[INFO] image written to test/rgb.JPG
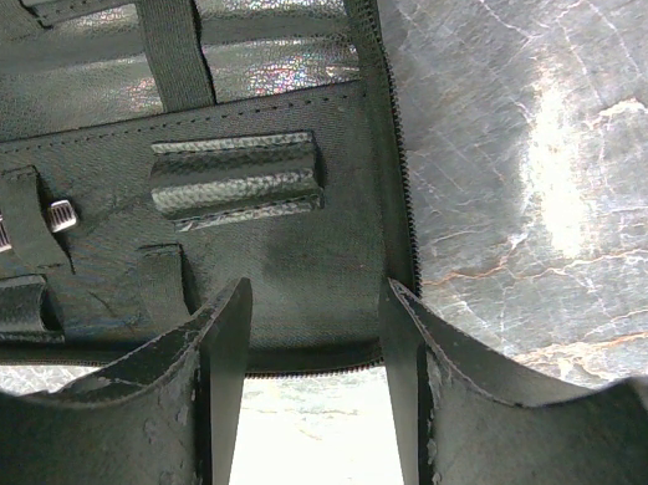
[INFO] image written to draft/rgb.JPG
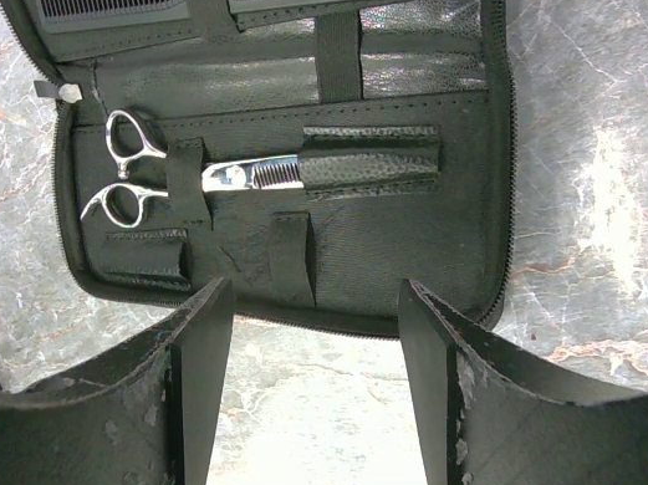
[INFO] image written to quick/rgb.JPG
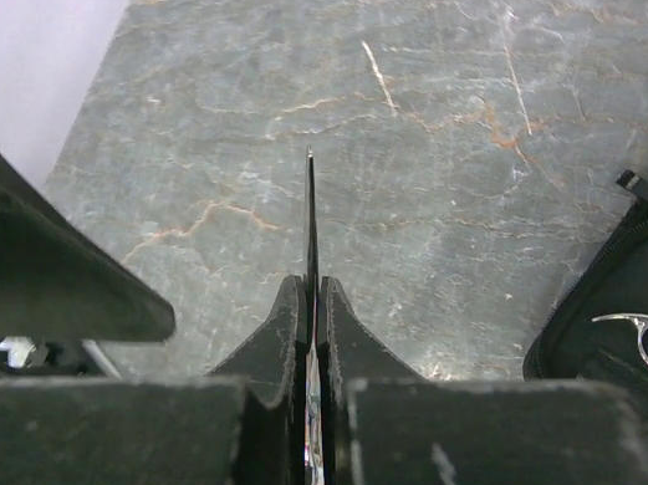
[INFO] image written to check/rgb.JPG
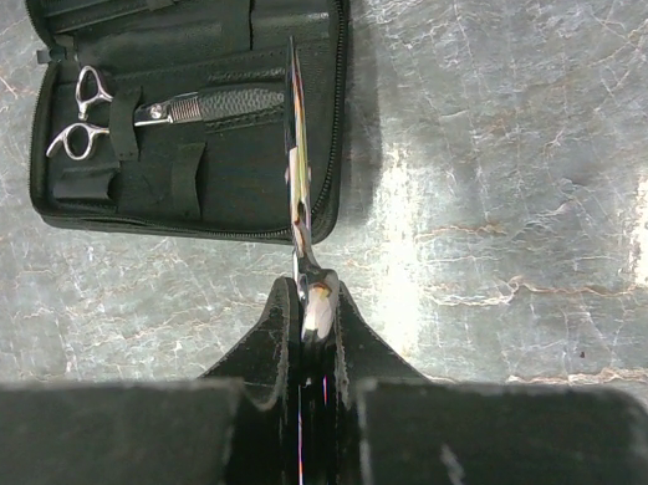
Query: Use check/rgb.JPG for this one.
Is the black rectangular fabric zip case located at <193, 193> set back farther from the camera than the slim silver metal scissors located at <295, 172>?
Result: Yes
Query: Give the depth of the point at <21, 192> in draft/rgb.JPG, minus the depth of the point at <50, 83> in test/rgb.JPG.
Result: 13 cm
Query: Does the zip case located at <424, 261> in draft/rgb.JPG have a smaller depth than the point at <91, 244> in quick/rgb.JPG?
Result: No
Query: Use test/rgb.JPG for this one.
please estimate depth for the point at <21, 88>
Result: 16 cm
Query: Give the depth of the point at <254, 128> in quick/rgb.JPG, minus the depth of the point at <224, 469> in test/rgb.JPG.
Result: 28 cm
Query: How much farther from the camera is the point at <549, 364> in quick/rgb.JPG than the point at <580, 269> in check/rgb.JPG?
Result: 4 cm
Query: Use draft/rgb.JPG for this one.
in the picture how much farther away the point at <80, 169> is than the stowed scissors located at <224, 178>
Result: 4 cm
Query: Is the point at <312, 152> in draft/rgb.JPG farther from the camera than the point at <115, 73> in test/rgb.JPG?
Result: Yes
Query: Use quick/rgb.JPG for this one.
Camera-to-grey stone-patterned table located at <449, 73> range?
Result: 31 cm
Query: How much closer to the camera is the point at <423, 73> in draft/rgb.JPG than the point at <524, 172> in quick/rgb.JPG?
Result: 10 cm
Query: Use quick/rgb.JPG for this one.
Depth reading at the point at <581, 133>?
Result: 26 cm
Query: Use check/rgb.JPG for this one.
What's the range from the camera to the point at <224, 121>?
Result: 25 cm
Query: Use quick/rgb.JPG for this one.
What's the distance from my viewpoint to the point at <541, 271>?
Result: 26 cm
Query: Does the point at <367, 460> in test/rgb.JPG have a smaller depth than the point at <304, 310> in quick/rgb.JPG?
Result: No
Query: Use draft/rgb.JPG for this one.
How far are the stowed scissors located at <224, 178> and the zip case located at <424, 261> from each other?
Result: 9 cm
